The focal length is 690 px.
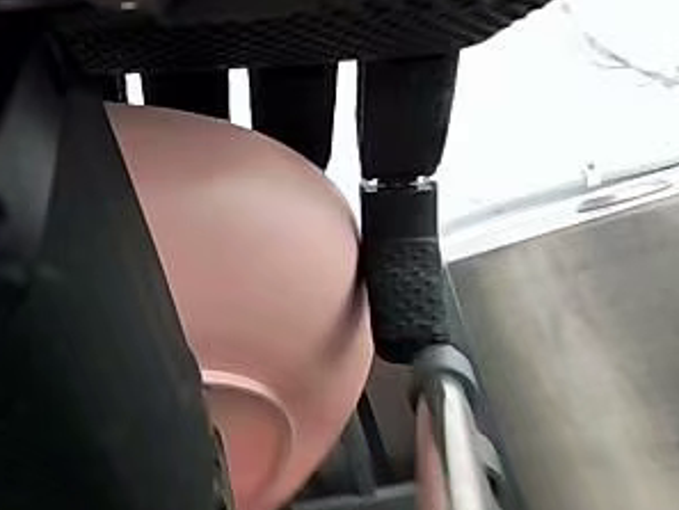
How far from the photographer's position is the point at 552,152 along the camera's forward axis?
0.382 m

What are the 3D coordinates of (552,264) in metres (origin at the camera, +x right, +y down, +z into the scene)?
(0.063, 0.003, 0.227)

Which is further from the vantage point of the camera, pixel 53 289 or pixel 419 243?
pixel 419 243

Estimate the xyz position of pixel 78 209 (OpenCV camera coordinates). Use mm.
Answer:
(-20, -3, 51)

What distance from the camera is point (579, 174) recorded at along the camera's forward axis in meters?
0.382

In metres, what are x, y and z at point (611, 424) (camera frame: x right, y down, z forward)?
(0.079, 0.051, 0.223)

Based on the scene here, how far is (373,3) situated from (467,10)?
1.2 cm

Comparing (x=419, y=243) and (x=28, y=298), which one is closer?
(x=28, y=298)

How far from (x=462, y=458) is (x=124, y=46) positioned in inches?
2.38

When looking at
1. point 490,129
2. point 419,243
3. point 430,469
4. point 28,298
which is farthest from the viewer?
point 490,129

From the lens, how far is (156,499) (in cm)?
6.2

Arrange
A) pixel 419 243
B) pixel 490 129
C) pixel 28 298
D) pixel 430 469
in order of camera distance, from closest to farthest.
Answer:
pixel 28 298, pixel 430 469, pixel 419 243, pixel 490 129

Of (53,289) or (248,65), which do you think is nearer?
(53,289)

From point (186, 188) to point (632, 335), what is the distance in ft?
0.530

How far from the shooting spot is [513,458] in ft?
0.739

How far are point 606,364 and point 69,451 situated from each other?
19.8cm

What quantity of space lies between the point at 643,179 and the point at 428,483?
1.091ft

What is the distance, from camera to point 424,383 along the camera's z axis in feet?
0.364

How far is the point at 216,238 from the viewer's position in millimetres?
112

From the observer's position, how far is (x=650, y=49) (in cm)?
37.5

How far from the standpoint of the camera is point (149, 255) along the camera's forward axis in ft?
0.212

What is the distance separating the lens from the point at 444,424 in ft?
0.312

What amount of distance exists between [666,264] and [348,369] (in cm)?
12.6
